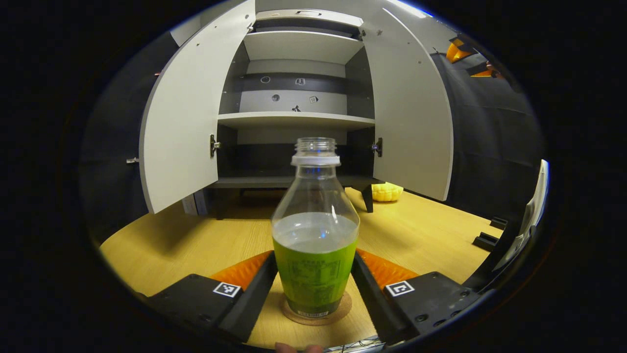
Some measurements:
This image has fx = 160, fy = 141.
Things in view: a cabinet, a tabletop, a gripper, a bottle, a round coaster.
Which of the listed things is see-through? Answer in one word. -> Bottle
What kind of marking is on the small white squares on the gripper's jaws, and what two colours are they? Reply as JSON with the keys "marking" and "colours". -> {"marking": "square fiducial-style tag", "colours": ["black", "white"]}
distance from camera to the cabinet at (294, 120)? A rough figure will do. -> That's 420 mm.
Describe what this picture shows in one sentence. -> A fisheye view shows a gripper with black and orange jaws around an uncapped clear bottle with a green lower part, standing on a wooden surface in front of an open, empty-looking cabinet.
